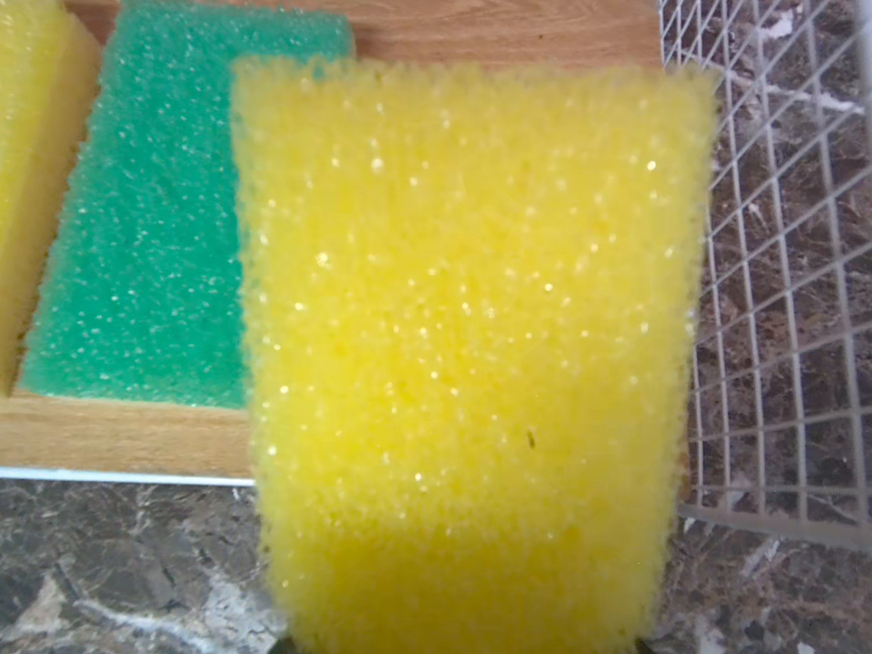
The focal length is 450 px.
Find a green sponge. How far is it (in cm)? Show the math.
Pixel: (156, 233)
Edge pixels: (132, 399), (239, 7)
Span in the image = √((239 − 132)² + (399 − 7)²) = 406 px
Physical span ≈ 11.4 cm
Distance = focal length × physical span / span in the image = 450 × 11.4 / 406 = 12.6 cm
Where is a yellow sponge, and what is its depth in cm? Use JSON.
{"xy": [465, 302], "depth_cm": 6.1}
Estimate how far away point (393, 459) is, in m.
0.063
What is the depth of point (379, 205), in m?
0.060
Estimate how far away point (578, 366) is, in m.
0.062
